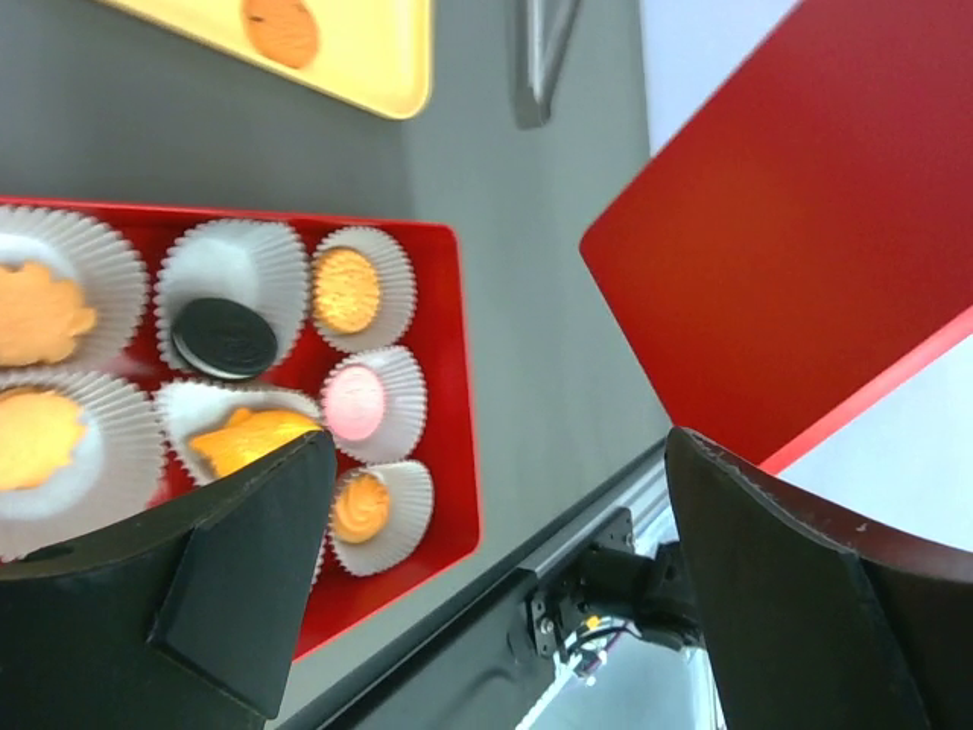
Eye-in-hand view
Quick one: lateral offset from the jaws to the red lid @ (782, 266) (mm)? Right 104mm
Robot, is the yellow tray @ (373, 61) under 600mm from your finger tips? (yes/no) Yes
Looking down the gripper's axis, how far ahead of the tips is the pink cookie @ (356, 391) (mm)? 133mm
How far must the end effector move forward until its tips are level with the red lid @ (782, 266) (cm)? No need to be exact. 9cm
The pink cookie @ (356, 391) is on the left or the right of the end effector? Left
